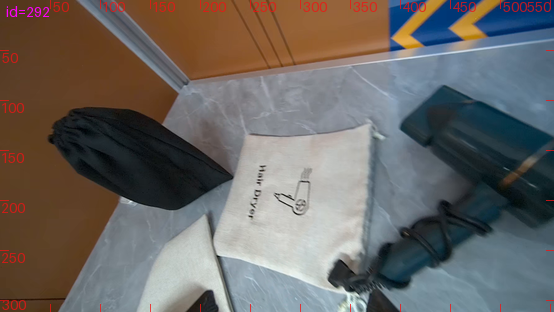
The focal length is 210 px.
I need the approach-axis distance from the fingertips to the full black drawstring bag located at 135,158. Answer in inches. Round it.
approximately 8 in
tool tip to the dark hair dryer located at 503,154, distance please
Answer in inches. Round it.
approximately 9 in
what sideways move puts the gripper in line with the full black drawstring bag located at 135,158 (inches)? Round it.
9 in to the left
